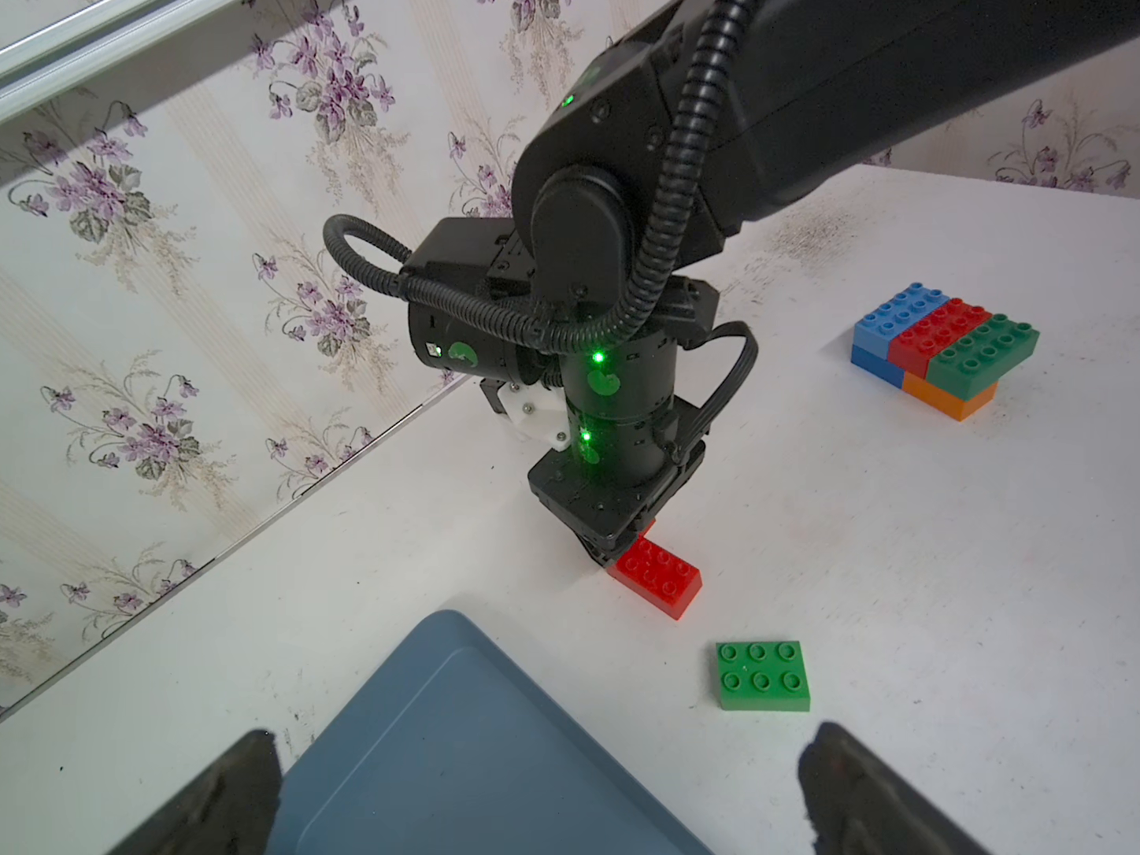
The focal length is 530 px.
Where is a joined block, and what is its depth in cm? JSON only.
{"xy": [882, 325], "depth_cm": 41.3}
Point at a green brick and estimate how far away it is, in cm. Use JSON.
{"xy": [761, 669], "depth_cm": 31.0}
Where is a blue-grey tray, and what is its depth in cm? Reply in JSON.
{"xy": [462, 814], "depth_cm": 33.0}
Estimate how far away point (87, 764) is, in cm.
45.4
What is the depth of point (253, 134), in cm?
47.8
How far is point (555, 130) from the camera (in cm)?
16.8
